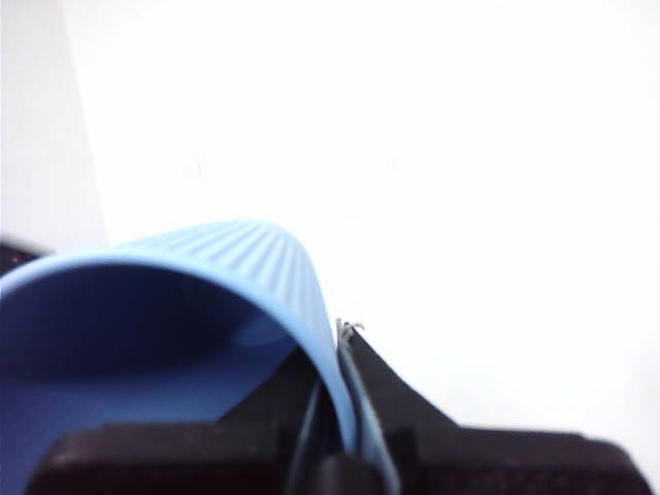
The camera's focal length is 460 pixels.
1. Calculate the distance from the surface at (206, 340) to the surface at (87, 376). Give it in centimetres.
7 centimetres
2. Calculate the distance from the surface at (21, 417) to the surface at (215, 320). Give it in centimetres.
10 centimetres
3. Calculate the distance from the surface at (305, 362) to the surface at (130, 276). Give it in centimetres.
9 centimetres
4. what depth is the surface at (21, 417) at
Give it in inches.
5 inches
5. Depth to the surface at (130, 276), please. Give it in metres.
0.17 metres
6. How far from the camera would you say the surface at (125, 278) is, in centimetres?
16 centimetres
